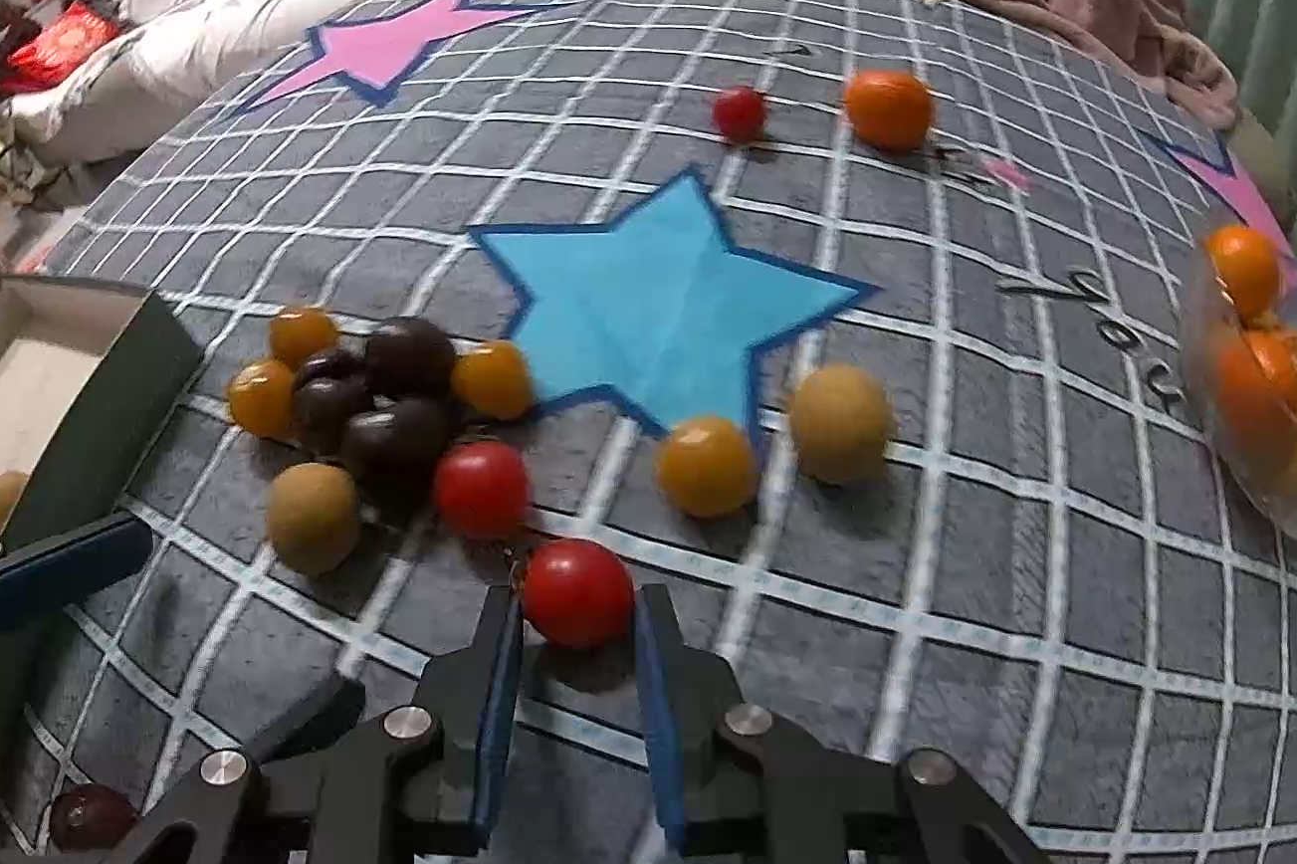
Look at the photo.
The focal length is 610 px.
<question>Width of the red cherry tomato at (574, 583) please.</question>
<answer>22 mm</answer>
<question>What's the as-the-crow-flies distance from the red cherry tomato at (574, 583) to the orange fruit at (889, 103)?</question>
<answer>208 mm</answer>
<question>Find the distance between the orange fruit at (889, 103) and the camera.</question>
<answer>181 mm</answer>
